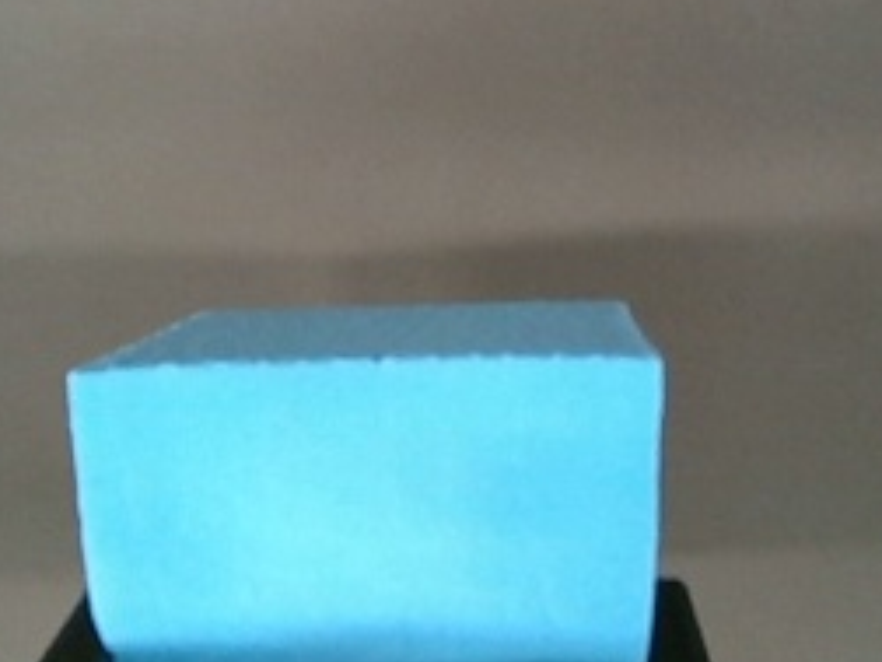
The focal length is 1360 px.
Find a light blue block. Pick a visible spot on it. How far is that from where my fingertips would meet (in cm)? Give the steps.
Where the fingertips would meet: pixel (399, 646), depth: about 16.4 cm
Light blue block: pixel (376, 523), depth: about 13.3 cm
Forward = object depth - fingertip depth = 13.3 - 16.4 = -3.1 cm
Right of the fingertips: about 0.0 cm
Down from the fingertips: about -2.3 cm
Straight-line distance = sqrt(forward^2 + right^2 + down^2) = sqrt((-3.1)^2 + 0.0^2 + (-2.3)^2) = 3.9 cm
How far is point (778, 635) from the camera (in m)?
0.27
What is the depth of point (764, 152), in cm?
24.8
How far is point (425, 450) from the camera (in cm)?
13.2
